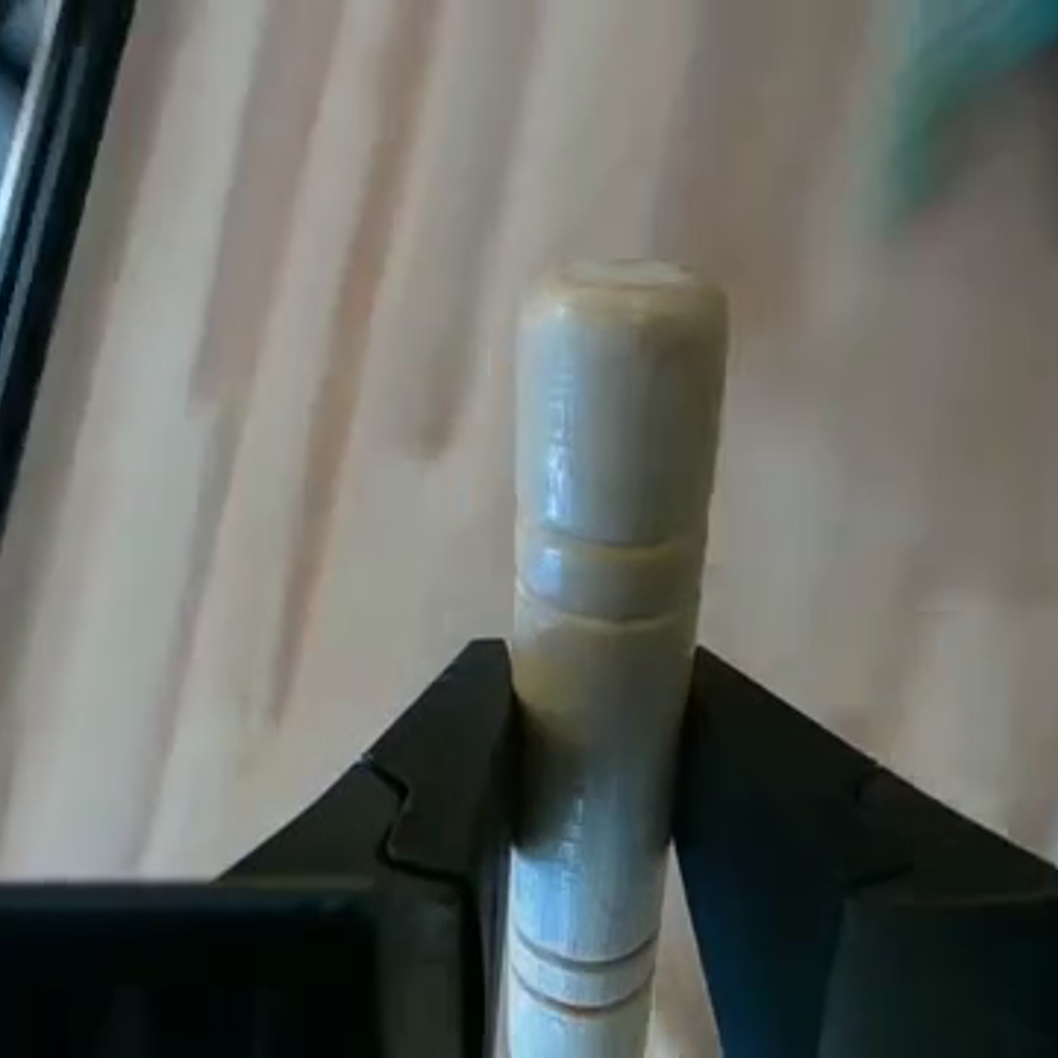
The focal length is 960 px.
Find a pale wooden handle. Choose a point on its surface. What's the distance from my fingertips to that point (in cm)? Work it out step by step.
Where the fingertips would meet: pixel (585, 703), depth ≈ 11.0 cm
Pale wooden handle: pixel (615, 442), depth ≈ 8.0 cm
Forward = object depth - fingertip depth = 8.0 - 11.0 = -3.0 cm
Right of the fingertips ≈ 0.0 cm
Down from the fingertips ≈ -2.7 cm
Straight-line distance = √(forward² + right² + down²) = √((-3.0)² + 0.0² + (-2.7)²) = 4.0 cm
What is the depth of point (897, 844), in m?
0.063
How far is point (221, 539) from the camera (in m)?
0.368
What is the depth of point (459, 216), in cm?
36.0
